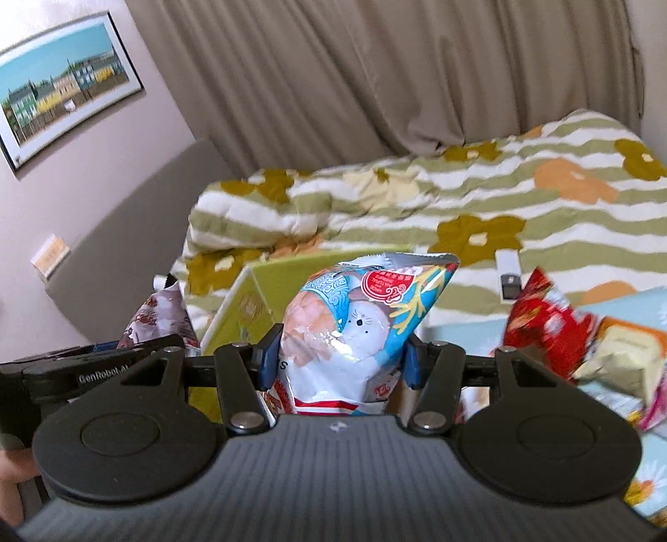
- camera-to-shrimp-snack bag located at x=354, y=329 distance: 11.4 cm
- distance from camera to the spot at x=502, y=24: 83.0 cm
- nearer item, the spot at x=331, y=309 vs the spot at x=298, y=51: the spot at x=331, y=309
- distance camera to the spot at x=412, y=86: 109.3 cm
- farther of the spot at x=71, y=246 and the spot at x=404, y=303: the spot at x=71, y=246
